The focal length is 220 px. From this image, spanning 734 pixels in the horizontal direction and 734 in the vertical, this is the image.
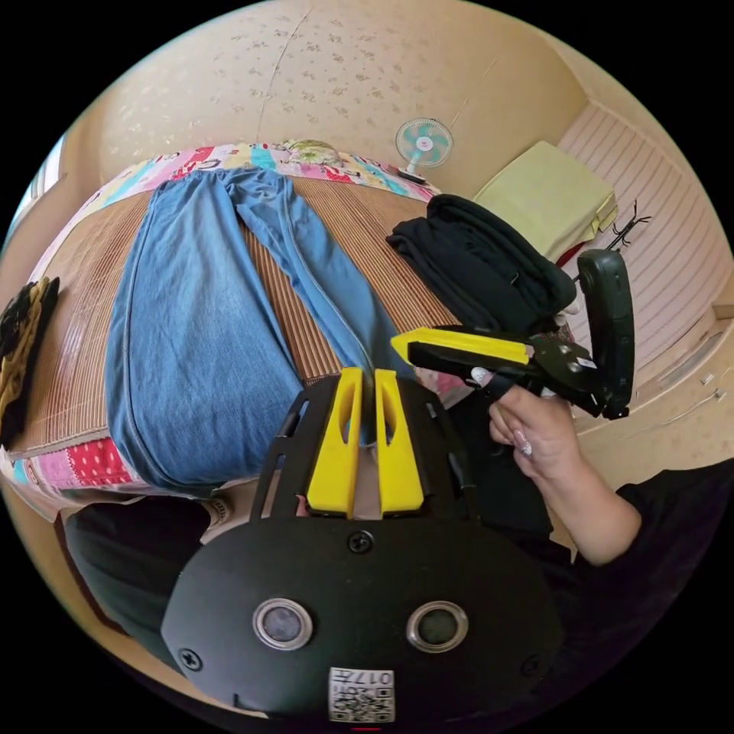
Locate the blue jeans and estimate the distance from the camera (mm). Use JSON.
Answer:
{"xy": [199, 336], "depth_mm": 204}

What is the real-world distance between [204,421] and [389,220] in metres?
0.630

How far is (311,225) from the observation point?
1.237ft

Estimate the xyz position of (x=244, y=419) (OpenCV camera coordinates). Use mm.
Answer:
(-129, 47, 199)

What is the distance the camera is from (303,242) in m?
0.345

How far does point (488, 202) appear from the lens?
1.430 m

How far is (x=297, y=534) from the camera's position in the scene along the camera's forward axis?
0.046 metres

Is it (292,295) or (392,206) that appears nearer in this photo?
(292,295)

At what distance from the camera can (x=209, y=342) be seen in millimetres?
207

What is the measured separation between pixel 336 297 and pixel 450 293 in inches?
7.94

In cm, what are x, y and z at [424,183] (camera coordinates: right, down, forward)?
(37.1, -127.8, 108.5)

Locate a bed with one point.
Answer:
[76, 321]

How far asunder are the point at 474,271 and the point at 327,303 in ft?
0.835

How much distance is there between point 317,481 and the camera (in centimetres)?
6.7

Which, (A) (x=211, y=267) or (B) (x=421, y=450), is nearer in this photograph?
(B) (x=421, y=450)

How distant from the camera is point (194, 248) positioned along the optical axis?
254 mm

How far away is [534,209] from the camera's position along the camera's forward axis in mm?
1140

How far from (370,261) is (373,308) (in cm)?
13.8

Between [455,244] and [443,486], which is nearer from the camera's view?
[443,486]
